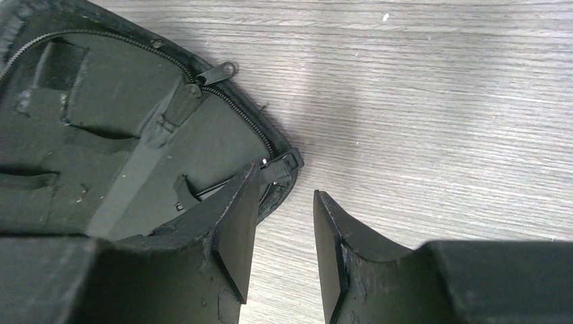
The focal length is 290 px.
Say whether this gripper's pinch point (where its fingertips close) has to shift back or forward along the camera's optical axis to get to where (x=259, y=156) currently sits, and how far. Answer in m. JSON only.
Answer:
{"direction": "forward", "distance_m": 0.041}

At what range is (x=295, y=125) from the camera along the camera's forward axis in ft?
0.634

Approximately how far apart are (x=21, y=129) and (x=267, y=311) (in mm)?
213

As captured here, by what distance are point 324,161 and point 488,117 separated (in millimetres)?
97

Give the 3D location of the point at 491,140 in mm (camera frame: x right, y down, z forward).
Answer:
(115, -13, 164)

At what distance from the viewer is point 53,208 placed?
0.756 feet

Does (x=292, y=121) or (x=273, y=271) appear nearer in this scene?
(x=292, y=121)

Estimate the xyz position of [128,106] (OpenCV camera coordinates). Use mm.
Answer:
(-103, -36, 186)

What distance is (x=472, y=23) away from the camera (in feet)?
0.498

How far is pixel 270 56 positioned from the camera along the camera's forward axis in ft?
0.609

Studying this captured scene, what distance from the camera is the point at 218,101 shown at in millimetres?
188

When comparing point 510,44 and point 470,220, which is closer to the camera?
point 510,44

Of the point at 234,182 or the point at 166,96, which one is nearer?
the point at 234,182

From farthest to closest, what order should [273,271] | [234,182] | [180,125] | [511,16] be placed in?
[273,271] → [180,125] → [511,16] → [234,182]

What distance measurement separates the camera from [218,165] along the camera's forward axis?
203 mm

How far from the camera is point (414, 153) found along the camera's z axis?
177 mm

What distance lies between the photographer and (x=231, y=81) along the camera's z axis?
0.197 metres

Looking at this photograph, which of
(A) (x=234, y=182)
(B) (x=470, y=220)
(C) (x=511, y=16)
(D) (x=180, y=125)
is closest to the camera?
(A) (x=234, y=182)

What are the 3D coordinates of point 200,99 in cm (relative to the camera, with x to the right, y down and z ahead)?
(-5.7, -4.1, 19.0)

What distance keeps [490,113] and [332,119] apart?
88mm

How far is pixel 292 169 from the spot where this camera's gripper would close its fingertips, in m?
0.039

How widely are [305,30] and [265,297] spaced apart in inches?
8.02

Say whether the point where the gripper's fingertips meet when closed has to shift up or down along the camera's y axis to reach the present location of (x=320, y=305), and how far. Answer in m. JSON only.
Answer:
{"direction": "down", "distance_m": 0.094}

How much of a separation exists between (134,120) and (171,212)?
0.253 ft

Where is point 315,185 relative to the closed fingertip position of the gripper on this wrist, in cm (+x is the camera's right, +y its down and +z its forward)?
(2.2, -0.2, 5.1)

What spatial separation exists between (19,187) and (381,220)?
0.248 meters

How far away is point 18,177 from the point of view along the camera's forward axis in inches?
7.58
